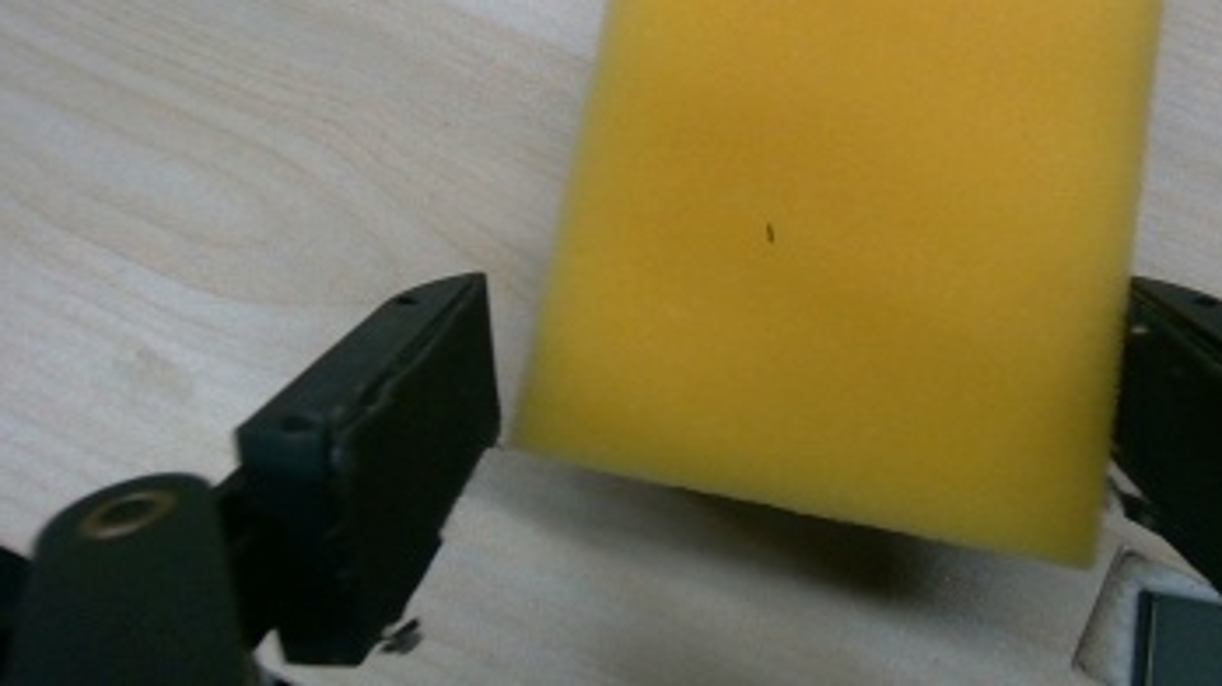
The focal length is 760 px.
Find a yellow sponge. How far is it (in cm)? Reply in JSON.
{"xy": [828, 330], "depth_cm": 8.9}
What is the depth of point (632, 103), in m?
0.09
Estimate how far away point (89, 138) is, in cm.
12.7
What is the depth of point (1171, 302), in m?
0.08
